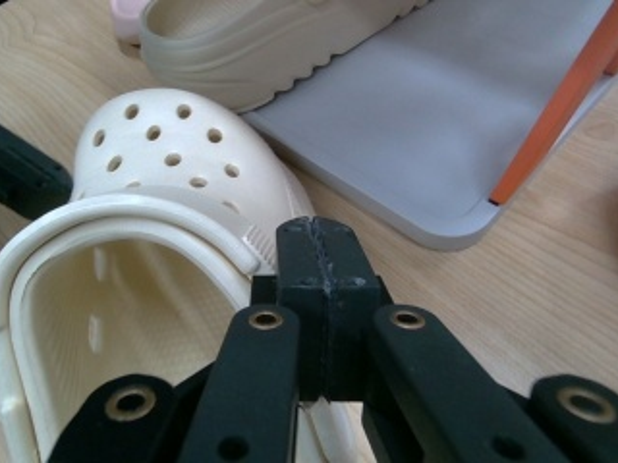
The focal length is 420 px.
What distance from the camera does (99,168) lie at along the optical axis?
0.167 m

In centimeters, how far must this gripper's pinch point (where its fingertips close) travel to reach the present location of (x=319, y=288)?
3.3

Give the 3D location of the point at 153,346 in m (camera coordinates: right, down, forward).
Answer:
(-0.071, 0.052, 0.186)

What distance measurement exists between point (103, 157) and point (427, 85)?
0.596 feet

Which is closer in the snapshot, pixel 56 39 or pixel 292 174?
pixel 292 174

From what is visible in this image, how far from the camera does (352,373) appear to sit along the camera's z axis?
0.269 ft

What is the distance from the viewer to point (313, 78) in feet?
0.877

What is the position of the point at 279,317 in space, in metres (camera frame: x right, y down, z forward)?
(-0.005, 0.015, 0.073)

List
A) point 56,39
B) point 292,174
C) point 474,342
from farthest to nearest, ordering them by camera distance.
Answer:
point 56,39
point 292,174
point 474,342

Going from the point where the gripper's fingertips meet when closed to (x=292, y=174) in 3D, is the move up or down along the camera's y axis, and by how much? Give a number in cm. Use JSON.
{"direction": "up", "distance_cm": 3.7}

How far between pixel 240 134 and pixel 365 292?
128mm

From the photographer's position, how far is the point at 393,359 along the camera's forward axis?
66 millimetres

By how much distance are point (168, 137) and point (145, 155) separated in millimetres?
13

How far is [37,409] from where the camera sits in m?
0.108

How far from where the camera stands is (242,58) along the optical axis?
0.734 feet

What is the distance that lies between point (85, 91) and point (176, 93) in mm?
167

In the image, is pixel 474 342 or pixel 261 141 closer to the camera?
pixel 474 342

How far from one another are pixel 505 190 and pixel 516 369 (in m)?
0.076

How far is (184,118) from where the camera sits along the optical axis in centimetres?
18.9

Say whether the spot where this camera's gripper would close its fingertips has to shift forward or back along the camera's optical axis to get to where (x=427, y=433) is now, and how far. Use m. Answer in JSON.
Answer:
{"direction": "back", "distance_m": 0.058}

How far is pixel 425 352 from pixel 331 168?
167 millimetres

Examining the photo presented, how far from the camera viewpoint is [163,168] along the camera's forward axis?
165 millimetres

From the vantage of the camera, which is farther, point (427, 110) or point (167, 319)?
point (427, 110)

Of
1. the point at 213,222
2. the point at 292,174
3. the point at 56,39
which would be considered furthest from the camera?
the point at 56,39

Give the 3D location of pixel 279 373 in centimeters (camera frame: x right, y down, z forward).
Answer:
(-0.4, 2.0, 6.0)

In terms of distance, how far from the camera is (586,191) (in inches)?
8.22

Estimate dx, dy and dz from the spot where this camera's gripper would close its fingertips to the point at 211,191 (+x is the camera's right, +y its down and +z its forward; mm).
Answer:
(-39, -22, 50)
